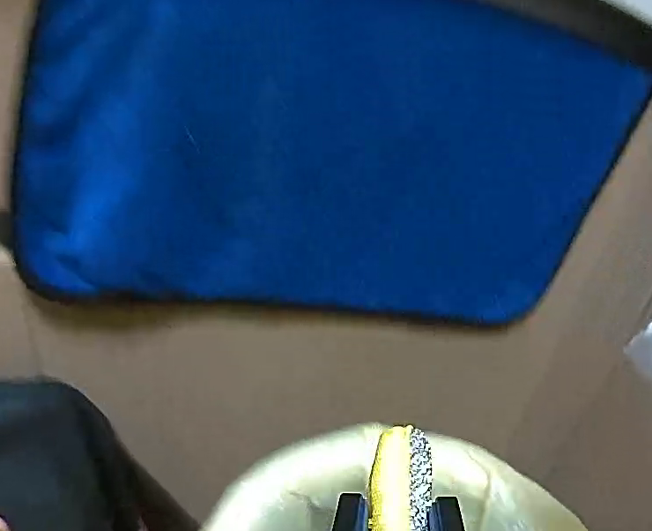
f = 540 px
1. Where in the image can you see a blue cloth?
(304, 144)
